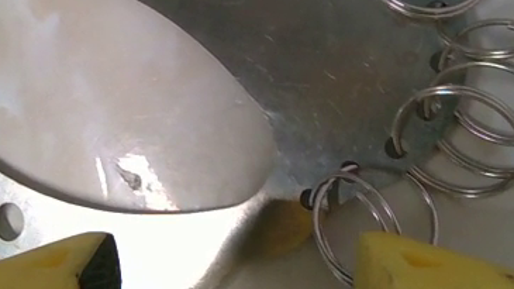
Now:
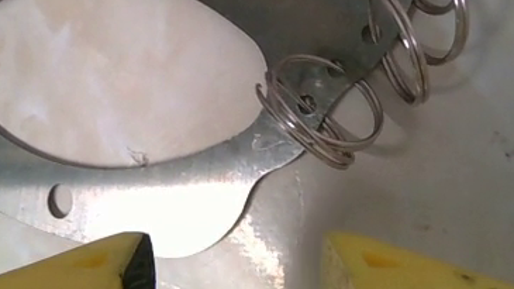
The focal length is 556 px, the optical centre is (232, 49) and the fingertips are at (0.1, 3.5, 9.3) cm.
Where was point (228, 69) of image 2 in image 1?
[240, 120]
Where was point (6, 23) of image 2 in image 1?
out of view
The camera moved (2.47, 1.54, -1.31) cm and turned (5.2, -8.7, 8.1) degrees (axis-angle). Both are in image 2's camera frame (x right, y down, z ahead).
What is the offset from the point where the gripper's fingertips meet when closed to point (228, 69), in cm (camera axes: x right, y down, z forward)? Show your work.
Same point in image 1: (240, 120)
Lens distortion: small
Without the rotation = (240, 120) rotated by (-5.2, 8.7, -8.1) degrees = (340, 165)
Parallax in x = 340 − 228 = 112 px
Pixels from centre = 340 − 232 = 108 px
Depth = (focal length × move right − pixels from centre × move ahead) / parallax = (556 × 2.47 − 108 × (-1.31)) / 112 = (1373.32 − (-141.48)) / 112 = 1514.8 / 112 = 13.5 cm
Right of the camera = (x − centre x) × depth / focal length = (228 − 232) × 13.5 / 556 = -0.1 cm
Down from the camera = (y − centre y) × depth / focal length = (69 − 49) × 13.5 / 556 = 0.5 cm
Offset = (right, down, depth) − fingertips = (-0.1, 0.5, 13.5) − (0.1, 3.5, 9.3) = (-0.2, -3.0, 4.2) cm
Would closing now pinch that exact spot? no
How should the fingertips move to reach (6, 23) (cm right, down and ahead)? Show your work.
Same point in image 1: out of view, so can't triangulate
Depth by eye ≈ 17.0 cm
Right of the camera = (x − centre x) × depth / focal length = (6 − 232) × 17.0 / 556 = -6.9 cm
Down from the camera = (y − centre y) × depth / focal length = (23 − 49) × 17.0 / 556 = -0.8 cm
Offset = (right, down, depth) − fingertips = (-6.9, -0.8, 17.0) − (0.1, 3.5, 9.3) = (-7.0, -4.3, 7.7) cm
Would closing now pinch that exact spot? no
